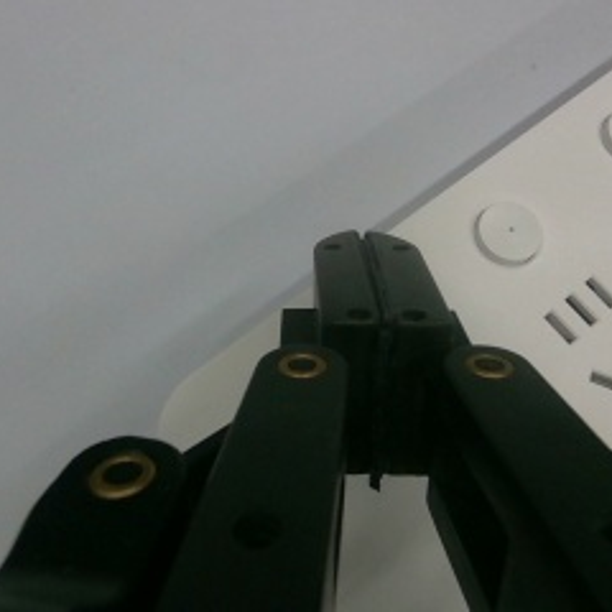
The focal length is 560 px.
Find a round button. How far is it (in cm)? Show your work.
Pixel: (506, 223)
Endpoints: (478, 233), (541, 233)
Span in pixels = 541 - 478 = 63 px
Real span ≈ 1.4 cm
Distance from the camera = focal length · real span / span in pixels = 560 · 1.4 / 63 = 12.4 cm
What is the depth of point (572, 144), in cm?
13.0
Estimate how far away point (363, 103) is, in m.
0.17
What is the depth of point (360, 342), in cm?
8.3
